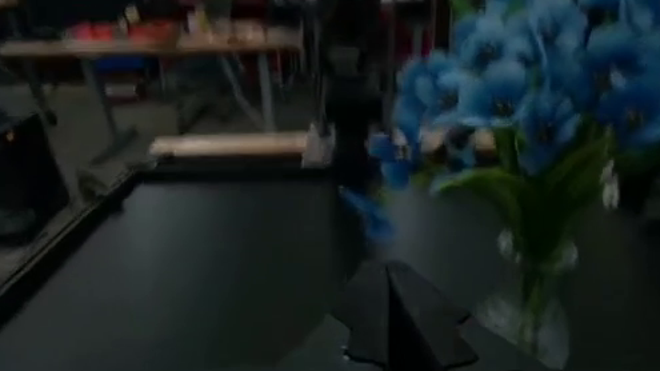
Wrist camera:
Seen from the camera, the spot at [0, 168] lies at a depth of 2.05 metres.
distance from the spot at [98, 147] to the spot at [84, 30] is roughly 0.81 metres
The spot at [0, 168] and the spot at [268, 104] are 1.58 metres apart.
Of the spot at [268, 104] and the spot at [252, 12], the one with the larger depth is the spot at [252, 12].
Between the spot at [402, 155] and the spot at [98, 147], the more distant from the lens is the spot at [98, 147].
